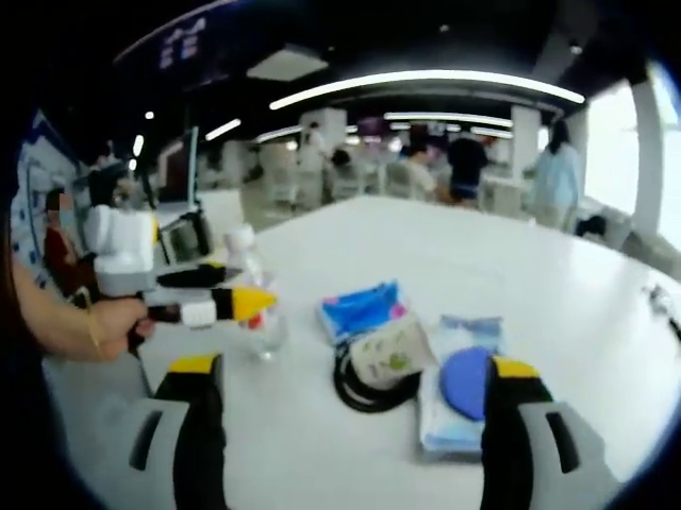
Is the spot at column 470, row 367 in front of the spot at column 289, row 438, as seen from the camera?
nope
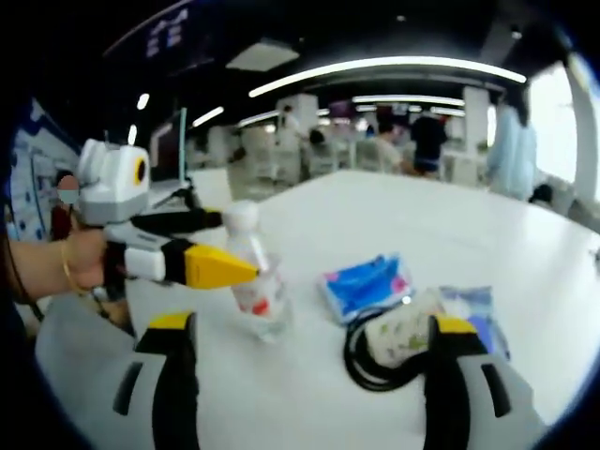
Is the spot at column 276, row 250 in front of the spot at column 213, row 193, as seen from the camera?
yep
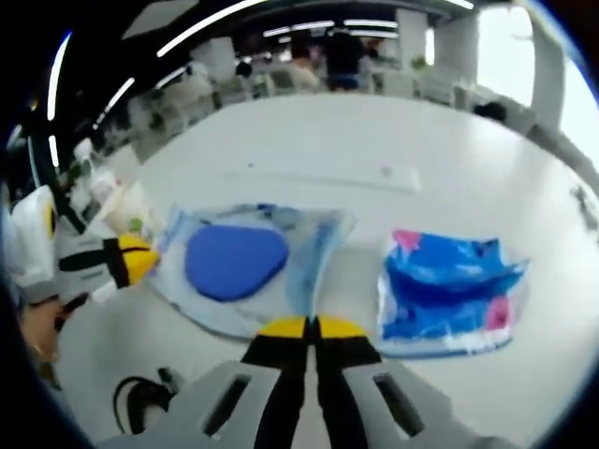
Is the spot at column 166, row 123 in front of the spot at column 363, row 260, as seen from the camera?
nope
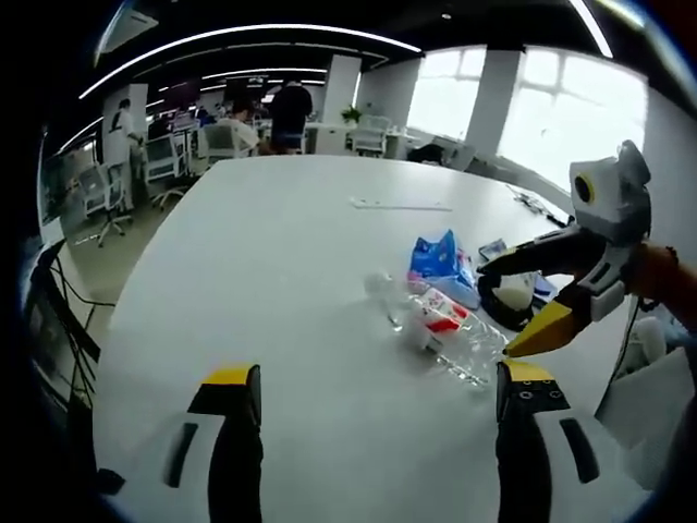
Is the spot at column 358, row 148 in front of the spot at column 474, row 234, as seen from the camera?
nope
